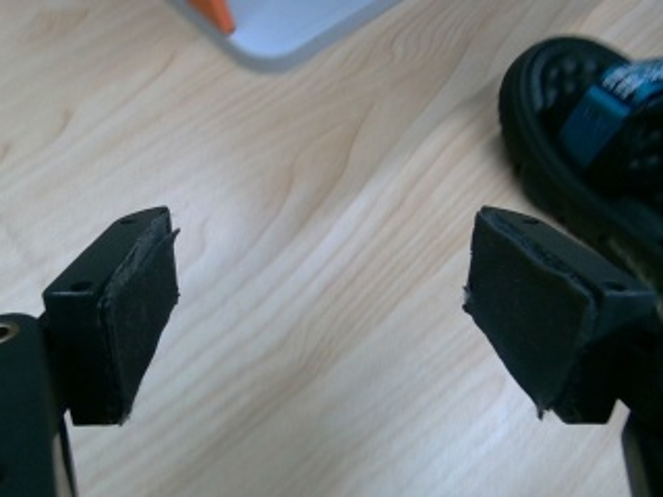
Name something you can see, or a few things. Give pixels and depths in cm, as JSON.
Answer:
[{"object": "shelf", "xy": [289, 25], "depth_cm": 24.6}, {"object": "sandal", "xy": [620, 114], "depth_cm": 18.0}]

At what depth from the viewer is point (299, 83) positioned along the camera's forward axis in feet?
0.788

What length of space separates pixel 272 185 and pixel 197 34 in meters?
0.110

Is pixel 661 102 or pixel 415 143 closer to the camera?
pixel 661 102

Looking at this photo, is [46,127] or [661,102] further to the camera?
[46,127]

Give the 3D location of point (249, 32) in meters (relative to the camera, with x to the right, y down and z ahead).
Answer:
(-0.045, -0.117, 0.240)

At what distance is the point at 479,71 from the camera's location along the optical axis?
0.259 metres

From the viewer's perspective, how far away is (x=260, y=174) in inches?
8.37

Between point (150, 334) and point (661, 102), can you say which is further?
point (661, 102)

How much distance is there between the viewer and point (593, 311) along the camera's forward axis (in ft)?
0.245

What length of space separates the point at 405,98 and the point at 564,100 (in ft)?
0.250

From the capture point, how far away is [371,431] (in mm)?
170

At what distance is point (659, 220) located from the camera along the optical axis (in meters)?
0.193

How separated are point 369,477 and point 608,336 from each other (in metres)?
0.115

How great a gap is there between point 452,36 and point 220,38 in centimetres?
13.4

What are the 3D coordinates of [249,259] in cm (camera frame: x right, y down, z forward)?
(-3.6, 0.5, 19.4)

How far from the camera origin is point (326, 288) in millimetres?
192

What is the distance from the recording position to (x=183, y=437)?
160mm
